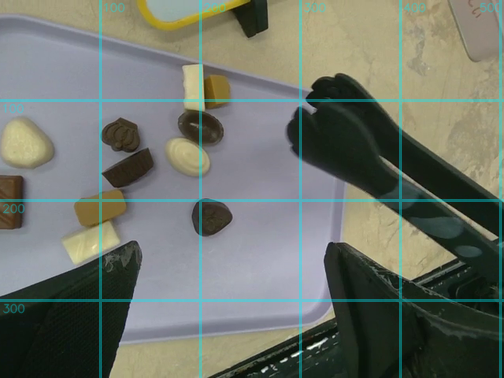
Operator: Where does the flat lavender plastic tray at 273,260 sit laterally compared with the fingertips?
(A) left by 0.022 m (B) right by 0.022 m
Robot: B
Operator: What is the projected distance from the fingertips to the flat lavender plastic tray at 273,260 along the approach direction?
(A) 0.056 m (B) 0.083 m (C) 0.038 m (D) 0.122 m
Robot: B
